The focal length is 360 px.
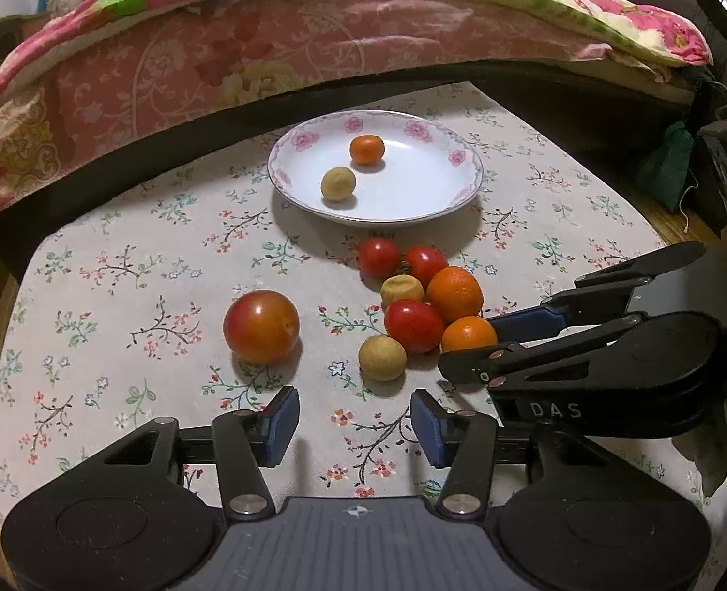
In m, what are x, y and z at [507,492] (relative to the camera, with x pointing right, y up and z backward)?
(0.077, -0.103, -0.161)

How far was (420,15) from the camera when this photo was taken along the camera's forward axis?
13.05 inches

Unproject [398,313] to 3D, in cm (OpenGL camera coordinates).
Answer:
(2.0, -1.0, -20.2)

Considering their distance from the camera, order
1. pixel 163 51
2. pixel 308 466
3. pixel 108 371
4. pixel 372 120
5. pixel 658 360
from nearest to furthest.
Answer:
pixel 658 360, pixel 308 466, pixel 108 371, pixel 163 51, pixel 372 120

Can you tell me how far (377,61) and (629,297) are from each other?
353mm

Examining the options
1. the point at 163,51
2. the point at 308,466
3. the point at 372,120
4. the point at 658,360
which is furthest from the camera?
the point at 372,120

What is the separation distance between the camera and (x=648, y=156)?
0.852 metres

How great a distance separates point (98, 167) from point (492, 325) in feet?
1.250

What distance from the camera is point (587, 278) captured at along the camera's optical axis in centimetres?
17.5

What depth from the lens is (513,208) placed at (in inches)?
12.11

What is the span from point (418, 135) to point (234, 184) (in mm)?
186

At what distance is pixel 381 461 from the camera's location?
173 millimetres

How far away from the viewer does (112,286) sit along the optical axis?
235 mm

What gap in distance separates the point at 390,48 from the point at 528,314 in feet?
1.091

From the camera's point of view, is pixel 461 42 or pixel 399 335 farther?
pixel 461 42

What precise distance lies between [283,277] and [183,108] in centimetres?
21.3

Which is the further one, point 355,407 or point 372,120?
point 372,120

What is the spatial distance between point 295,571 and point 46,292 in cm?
32.1

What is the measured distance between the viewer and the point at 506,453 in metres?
0.093

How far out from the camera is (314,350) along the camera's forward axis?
8.41 inches

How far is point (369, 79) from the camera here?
14.20 inches

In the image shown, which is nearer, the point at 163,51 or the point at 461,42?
the point at 163,51

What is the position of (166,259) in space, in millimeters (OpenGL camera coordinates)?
(-154, 30, -256)
